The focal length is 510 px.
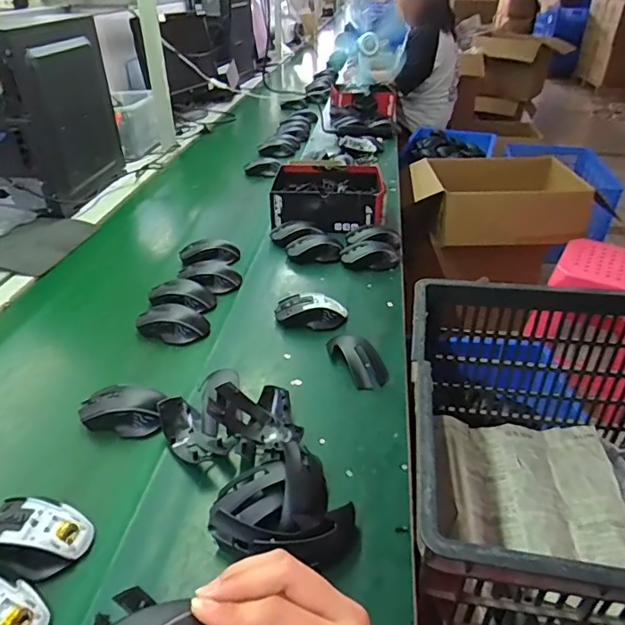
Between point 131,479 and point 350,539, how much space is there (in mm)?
263

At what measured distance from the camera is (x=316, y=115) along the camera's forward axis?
1.911 meters

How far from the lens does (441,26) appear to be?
238.8 centimetres

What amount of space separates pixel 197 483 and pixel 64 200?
2.804 ft

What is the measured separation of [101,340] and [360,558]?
548 millimetres

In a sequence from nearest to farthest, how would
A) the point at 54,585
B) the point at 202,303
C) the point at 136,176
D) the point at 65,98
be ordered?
1. the point at 54,585
2. the point at 202,303
3. the point at 65,98
4. the point at 136,176

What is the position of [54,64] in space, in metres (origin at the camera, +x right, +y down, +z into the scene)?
(-0.548, -0.525, 1.072)

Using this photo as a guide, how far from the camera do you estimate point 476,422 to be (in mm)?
954

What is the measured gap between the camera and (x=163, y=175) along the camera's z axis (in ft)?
4.887

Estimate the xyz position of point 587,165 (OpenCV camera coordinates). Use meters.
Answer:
(1.371, -0.733, 2.527)

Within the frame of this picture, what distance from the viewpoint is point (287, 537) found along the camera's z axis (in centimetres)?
47.7

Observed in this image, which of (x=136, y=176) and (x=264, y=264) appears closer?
(x=264, y=264)

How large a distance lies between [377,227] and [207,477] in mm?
682

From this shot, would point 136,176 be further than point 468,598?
Yes

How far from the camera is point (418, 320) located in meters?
0.731

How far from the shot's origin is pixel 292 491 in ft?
1.720

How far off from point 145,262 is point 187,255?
9.6 centimetres

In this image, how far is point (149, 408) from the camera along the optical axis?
25.16 inches

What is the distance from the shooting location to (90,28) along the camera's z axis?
1226 millimetres

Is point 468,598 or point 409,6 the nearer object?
point 468,598

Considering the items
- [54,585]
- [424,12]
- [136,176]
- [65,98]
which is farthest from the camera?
[424,12]

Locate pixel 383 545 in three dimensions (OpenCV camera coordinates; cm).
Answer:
(7.3, 24.0, 52.2)

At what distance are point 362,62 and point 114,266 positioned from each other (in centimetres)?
161.9
